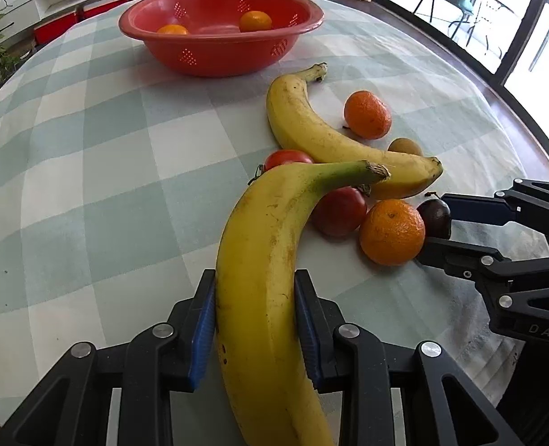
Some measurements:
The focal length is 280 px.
For this image, determine the depth of the point at (223, 193). In centimetres, please. Answer in JSON.

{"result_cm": 16.4}

Depth of the point at (193, 385) from the viewer? In centimetres, please. Answer in JSON.

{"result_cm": 6.7}

Does the point at (429, 349) fall at a range of less than 4 cm from the camera? Answer in JSON.

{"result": false}

Who is nearer to the camera, the point at (115, 148) or the point at (439, 240)? Answer in JSON.

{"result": "point at (439, 240)"}

